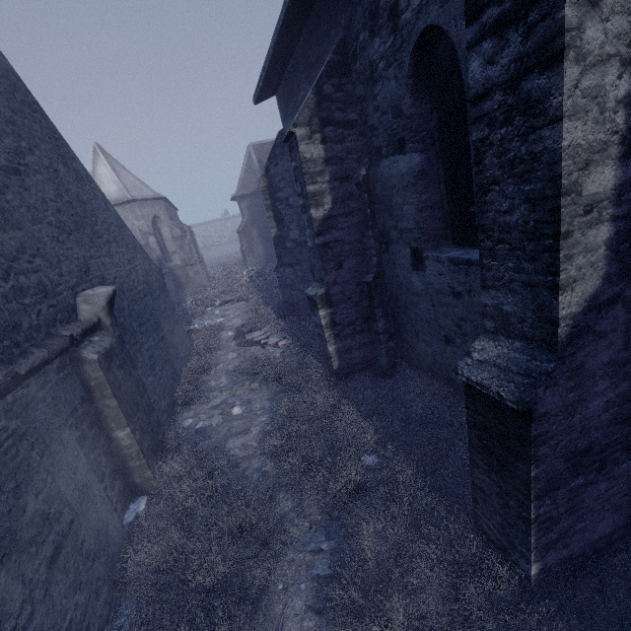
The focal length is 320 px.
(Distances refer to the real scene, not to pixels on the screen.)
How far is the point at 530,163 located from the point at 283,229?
9.09 meters

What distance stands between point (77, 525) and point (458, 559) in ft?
12.4

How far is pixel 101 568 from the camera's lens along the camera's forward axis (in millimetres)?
3410

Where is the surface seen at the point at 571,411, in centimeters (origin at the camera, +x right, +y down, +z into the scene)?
(178, 67, 220)

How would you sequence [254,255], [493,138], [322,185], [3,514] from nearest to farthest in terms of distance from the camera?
[493,138], [3,514], [322,185], [254,255]

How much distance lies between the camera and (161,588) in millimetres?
3383

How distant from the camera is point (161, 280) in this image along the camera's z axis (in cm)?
988

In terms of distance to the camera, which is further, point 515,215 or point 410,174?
point 410,174

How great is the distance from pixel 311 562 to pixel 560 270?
368 cm

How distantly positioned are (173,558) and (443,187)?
5.89 meters

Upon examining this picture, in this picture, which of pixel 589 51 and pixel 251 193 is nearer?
pixel 589 51

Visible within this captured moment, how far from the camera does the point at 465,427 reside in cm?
439

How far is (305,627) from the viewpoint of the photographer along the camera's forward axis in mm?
2926

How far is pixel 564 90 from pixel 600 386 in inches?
75.7

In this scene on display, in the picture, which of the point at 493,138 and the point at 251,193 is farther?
the point at 251,193

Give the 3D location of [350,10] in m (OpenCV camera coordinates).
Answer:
(0.53, -4.66, 4.82)

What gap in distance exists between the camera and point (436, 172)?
15.3 feet

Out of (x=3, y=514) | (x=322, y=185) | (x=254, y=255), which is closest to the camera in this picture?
(x=3, y=514)

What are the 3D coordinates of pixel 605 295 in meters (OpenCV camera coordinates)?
(1.88, -0.13, 2.04)

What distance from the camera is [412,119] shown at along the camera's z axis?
4.38 metres

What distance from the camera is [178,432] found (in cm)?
597

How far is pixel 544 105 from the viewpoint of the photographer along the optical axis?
5.66 feet

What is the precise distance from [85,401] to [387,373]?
5.26m
